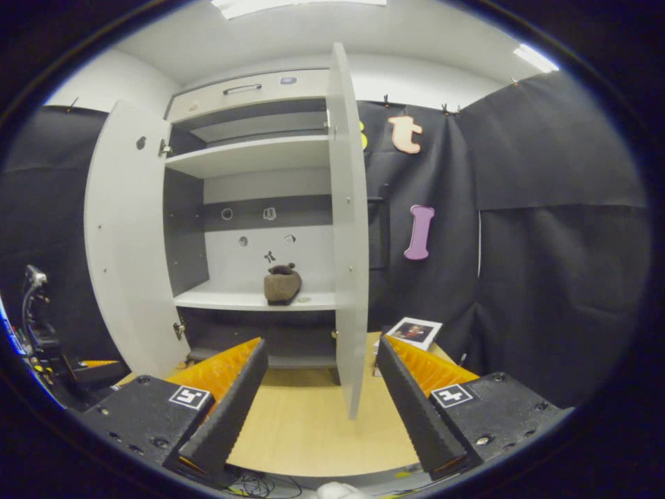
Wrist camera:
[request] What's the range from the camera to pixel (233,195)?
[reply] ~76.4 cm
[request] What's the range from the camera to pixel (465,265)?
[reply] ~105.0 cm
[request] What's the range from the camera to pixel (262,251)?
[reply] ~80.2 cm
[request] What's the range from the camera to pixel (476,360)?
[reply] ~97.2 cm
